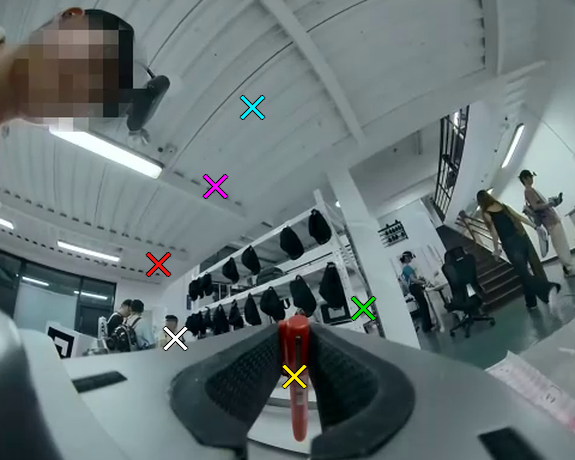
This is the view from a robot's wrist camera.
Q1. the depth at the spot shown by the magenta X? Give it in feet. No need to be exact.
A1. 8 feet.

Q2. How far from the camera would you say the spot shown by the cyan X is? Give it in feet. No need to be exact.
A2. 5 feet.

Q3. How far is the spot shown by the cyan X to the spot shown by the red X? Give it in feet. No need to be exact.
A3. 14 feet.

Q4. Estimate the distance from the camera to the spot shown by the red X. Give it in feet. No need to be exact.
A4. 13 feet.

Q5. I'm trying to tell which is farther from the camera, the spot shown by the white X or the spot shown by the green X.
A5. The spot shown by the white X.

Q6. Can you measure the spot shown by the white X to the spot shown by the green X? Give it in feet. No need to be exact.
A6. 8 feet.

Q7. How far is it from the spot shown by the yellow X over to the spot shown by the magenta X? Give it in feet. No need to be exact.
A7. 8 feet.

